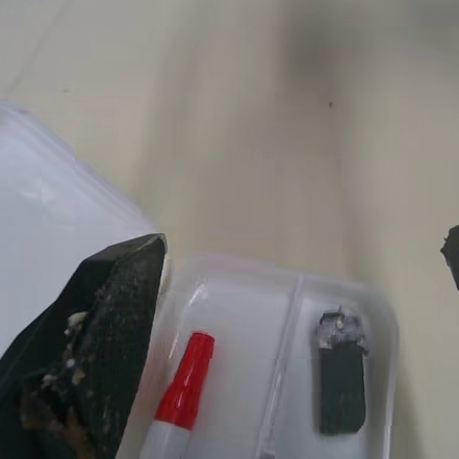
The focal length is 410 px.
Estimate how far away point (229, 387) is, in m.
0.16
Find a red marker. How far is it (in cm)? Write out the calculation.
Location: (167, 438)
Opposite edges: (165, 393), (197, 404)
Span in the image = √((197 − 165)² + (404 − 393)²) = 34 px
Actual span ≈ 1.3 cm
Distance from the camera = focal length × actual span / span in the image = 410 × 1.3 / 34 = 15.7 cm
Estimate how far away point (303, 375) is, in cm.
15.8
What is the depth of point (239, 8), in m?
0.32
